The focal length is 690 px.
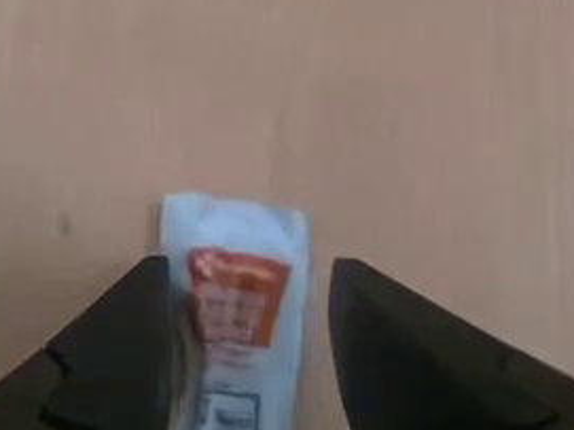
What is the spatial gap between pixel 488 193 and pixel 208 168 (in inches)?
2.31

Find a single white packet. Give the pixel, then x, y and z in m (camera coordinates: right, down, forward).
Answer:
(223, 359), at (-0.011, 0.023, 0.112)

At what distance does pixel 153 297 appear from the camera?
89 millimetres

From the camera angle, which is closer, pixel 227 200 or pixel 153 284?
pixel 153 284

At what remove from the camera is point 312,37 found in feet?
0.42

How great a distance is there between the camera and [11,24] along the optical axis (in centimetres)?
10.4

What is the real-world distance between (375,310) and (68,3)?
6.9 centimetres

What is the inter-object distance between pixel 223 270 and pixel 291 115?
32 mm

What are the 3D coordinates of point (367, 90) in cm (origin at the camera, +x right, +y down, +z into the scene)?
(1.4, -2.4, 13.3)

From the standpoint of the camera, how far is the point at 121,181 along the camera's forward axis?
111 millimetres

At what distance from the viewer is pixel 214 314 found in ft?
0.37

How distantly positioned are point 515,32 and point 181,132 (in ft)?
0.25

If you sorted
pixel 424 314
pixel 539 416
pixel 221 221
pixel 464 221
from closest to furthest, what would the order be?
1. pixel 539 416
2. pixel 424 314
3. pixel 221 221
4. pixel 464 221

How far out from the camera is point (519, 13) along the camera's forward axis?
0.15 meters

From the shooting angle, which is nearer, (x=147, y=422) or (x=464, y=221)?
(x=147, y=422)

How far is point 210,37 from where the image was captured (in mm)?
119

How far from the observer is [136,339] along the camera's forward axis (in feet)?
0.25

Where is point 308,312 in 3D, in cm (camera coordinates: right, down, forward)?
(0.3, 1.7, 12.4)
